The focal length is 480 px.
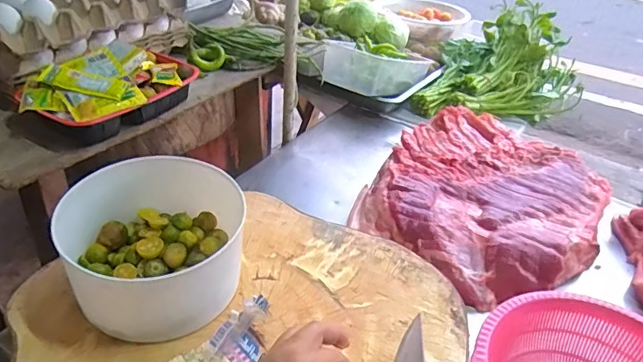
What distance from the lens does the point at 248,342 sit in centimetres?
44.9

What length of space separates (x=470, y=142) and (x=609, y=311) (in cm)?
38.1

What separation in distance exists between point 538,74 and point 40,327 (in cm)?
102.7

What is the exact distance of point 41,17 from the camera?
63.2cm

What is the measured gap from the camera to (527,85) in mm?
1017

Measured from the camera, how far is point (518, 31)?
105.8 cm

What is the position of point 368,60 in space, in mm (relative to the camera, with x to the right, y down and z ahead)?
(94, -238, 940)

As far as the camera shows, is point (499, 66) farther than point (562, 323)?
Yes

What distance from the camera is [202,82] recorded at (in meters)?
0.737

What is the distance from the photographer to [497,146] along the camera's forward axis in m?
0.814

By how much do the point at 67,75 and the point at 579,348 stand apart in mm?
705

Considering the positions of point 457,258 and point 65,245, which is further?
point 457,258

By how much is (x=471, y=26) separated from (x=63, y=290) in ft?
4.175

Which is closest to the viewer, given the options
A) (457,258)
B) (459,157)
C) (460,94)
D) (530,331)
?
(530,331)

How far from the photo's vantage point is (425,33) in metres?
1.275

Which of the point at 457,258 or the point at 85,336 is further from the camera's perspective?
the point at 457,258

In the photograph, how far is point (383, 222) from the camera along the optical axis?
68.4cm

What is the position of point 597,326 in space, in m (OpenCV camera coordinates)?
(0.322, 0.169, 0.554)

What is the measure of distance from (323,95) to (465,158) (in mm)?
449

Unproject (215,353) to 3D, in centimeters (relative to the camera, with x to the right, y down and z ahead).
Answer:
(-9.1, 14.9, 40.9)

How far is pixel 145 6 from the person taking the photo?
74.0 cm

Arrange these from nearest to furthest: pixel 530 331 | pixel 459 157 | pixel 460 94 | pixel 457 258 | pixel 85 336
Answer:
pixel 85 336 < pixel 530 331 < pixel 457 258 < pixel 459 157 < pixel 460 94

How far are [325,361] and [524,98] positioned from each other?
83.4 cm
